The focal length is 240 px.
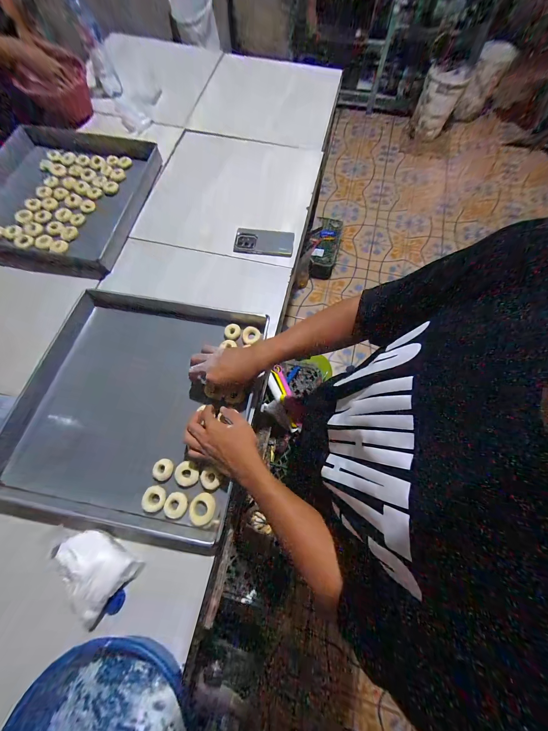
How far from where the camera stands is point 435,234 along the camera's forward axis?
1987mm

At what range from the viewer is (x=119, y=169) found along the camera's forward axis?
0.75 meters

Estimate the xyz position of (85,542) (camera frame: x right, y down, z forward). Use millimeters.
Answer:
(-325, 306, 410)

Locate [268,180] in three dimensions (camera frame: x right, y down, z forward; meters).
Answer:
(-0.024, -0.854, 1.097)

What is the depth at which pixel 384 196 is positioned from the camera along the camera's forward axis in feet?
6.91

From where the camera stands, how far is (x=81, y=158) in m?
0.78

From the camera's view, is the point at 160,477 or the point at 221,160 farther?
the point at 221,160

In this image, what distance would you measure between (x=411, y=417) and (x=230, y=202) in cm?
140.8

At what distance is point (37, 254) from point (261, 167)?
88.3 cm

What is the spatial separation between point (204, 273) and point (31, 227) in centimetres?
52.6

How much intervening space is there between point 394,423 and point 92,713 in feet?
2.11

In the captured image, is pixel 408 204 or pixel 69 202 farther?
pixel 408 204

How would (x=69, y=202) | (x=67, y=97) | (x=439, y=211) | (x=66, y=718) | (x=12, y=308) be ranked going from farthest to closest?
(x=439, y=211) > (x=67, y=97) > (x=69, y=202) > (x=12, y=308) > (x=66, y=718)

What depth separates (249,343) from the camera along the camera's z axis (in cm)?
57.1

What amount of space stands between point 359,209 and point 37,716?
2781 mm

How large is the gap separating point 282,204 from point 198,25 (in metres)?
1.33

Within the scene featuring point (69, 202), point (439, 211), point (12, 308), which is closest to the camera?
point (12, 308)

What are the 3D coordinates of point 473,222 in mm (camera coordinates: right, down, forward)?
(1655, -1182, 1975)

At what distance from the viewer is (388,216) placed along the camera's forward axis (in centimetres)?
206.6

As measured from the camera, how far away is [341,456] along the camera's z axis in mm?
344

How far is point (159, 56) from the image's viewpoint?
2.894 ft

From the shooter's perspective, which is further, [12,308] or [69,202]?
[69,202]

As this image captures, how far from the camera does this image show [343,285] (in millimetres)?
1824
